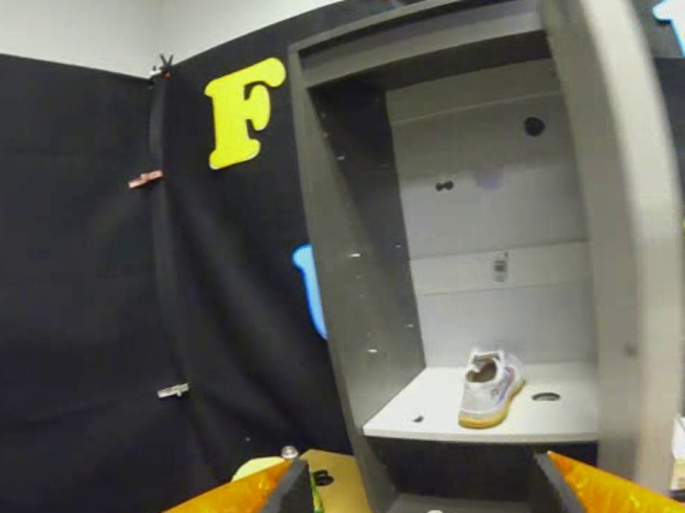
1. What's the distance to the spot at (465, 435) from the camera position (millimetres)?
~533 mm
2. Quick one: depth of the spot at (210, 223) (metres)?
~1.26 m
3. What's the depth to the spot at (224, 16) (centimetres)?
~131 cm
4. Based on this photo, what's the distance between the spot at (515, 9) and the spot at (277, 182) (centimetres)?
~81 cm
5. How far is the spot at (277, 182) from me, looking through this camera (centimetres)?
~118 cm
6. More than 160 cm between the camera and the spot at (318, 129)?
no
